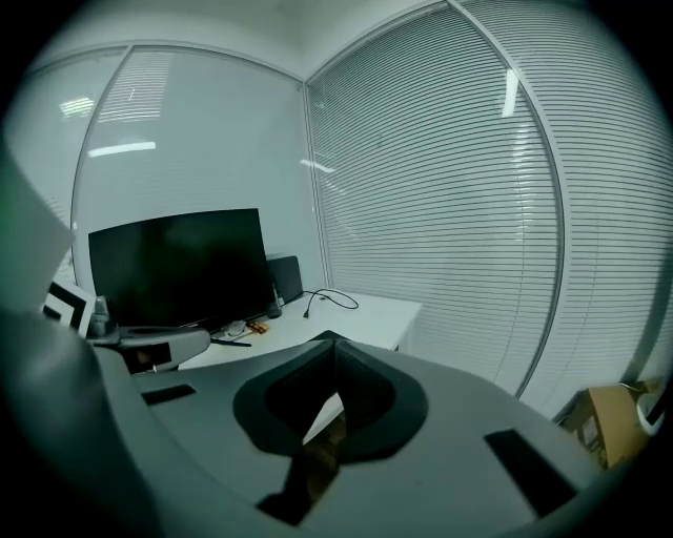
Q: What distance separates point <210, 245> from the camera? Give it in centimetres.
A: 42.1 centimetres or so.
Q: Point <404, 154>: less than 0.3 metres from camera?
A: No
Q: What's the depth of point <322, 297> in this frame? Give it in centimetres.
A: Depth: 84.0 centimetres.
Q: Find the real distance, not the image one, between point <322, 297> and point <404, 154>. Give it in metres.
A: Best guess: 0.786 metres.
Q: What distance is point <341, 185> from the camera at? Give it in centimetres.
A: Point <341, 185> sits about 81.6 centimetres away.
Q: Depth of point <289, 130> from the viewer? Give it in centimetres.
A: Point <289, 130> sits about 77.3 centimetres away.
